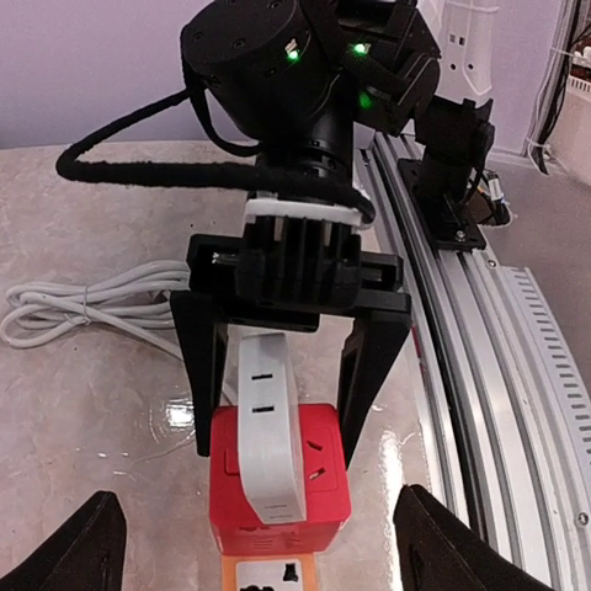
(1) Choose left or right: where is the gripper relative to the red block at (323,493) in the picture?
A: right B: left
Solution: B
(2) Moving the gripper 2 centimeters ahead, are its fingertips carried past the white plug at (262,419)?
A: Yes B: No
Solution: B
